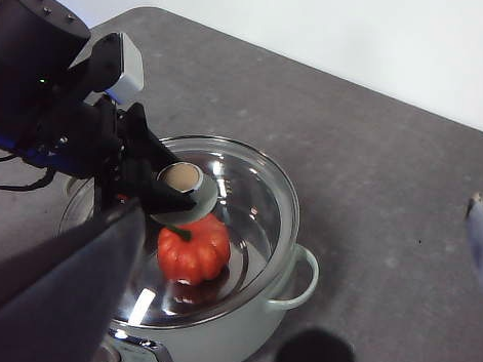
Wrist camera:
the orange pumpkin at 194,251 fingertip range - 39.2 centimetres
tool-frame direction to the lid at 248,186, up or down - Down
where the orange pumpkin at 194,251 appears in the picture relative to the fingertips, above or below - Below
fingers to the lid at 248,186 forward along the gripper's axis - 37.9 centimetres
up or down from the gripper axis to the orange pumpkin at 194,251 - Down
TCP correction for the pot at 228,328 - Left: 7.1 centimetres and down: 25.9 centimetres
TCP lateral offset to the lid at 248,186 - Left: 6.9 centimetres
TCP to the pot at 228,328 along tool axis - 21.3 centimetres
